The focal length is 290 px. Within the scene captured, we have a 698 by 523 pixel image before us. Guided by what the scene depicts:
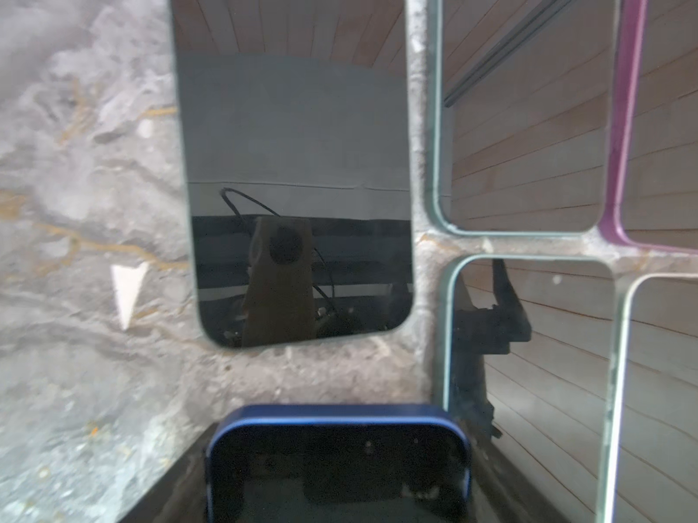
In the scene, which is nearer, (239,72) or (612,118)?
(239,72)

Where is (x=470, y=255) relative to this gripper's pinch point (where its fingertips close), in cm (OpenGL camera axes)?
(4.4, 5.4, -0.7)

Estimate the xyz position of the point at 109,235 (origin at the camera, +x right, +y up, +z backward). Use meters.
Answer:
(-0.067, 0.007, -0.080)

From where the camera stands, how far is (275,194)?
0.288 feet

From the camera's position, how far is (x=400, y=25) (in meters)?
0.093

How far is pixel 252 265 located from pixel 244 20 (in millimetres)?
66

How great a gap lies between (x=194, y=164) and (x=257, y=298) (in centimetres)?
4.0

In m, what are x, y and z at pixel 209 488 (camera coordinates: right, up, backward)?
(-0.038, -0.058, -0.077)

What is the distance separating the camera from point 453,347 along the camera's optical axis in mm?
97

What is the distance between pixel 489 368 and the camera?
0.332ft

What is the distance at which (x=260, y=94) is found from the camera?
0.282ft

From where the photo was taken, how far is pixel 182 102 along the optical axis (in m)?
0.082

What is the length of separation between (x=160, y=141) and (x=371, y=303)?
0.249 feet

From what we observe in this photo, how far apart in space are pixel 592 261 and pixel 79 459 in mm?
178

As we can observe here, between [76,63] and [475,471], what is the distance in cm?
14.6

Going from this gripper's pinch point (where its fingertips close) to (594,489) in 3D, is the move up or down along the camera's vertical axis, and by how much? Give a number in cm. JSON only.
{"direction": "down", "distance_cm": 2.7}

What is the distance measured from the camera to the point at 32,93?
0.074 m

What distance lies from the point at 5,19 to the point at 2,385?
3.52 inches

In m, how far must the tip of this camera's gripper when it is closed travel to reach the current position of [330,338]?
0.029

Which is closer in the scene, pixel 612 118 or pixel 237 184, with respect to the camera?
pixel 237 184

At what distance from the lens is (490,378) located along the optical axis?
0.101 m

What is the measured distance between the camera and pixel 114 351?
3.19 inches

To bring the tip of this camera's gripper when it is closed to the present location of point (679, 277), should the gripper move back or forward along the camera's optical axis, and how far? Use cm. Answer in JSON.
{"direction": "forward", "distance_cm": 2.3}

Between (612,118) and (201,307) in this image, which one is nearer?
(201,307)

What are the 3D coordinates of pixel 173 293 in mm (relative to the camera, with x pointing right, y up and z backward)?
(-51, -9, -84)
